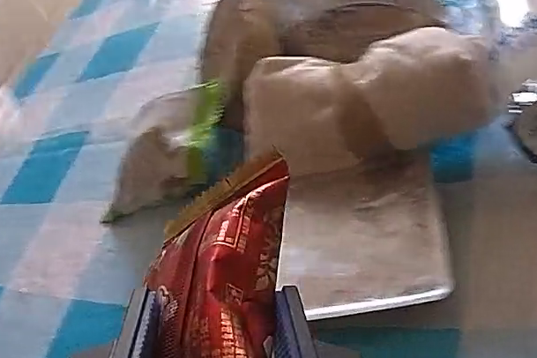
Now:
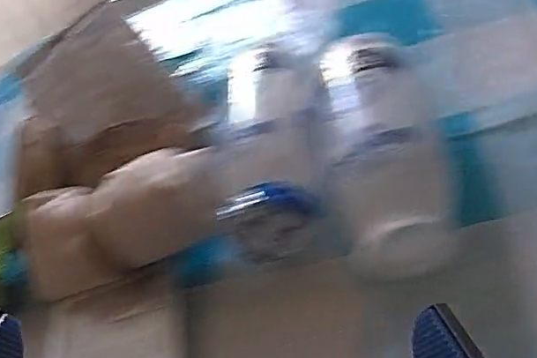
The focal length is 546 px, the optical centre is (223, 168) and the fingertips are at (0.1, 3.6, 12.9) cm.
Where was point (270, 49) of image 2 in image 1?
out of view
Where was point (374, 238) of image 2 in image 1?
out of view
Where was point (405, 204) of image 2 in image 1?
out of view
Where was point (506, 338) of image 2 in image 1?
out of view
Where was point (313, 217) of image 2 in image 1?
out of view
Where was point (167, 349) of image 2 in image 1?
[428, 246]
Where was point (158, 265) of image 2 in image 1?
[417, 152]
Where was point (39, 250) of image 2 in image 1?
[263, 121]
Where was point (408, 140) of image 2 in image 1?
out of view
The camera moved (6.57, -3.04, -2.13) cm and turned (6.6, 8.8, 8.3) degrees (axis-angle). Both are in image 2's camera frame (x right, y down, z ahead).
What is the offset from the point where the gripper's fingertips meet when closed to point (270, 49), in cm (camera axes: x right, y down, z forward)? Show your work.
Same point in image 1: out of view, so can't triangulate
Depth ~ 24.0 cm
Right of the camera = (x - centre x) * depth / focal length = (270 - 223) * 24.0 / 546 = 2.1 cm
Down from the camera = (y - centre y) * depth / focal length = (49 - 168) * 24.0 / 546 = -5.2 cm
Offset = (right, down, depth) - fingertips = (2.1, -5.2, 24.0) - (0.1, 3.6, 12.9) = (2.0, -8.8, 11.1) cm
Between the fingers? no
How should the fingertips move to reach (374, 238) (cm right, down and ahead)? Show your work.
Same point in image 1: out of view, so can't triangulate
Depth ~ 16.2 cm
Right of the camera ~ 4.6 cm
Down from the camera ~ 2.2 cm
Offset = (right, down, depth) - fingertips = (4.6, 2.2, 16.2) - (0.1, 3.6, 12.9) = (4.5, -1.4, 3.3) cm
Between the fingers? no
